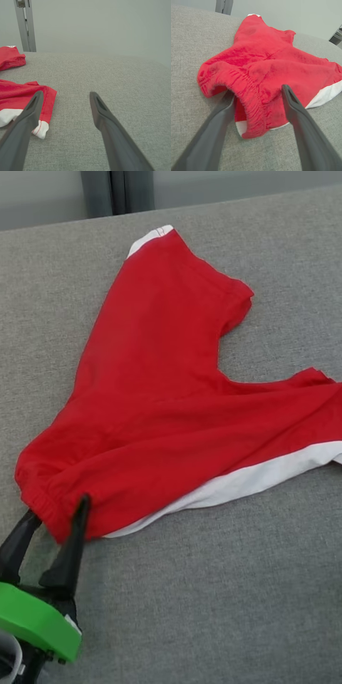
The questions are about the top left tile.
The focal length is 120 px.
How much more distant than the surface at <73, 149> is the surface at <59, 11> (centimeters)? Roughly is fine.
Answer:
40 centimetres
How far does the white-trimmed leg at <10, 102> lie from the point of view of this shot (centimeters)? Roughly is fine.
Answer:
16 centimetres
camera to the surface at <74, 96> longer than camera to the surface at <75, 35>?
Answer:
no
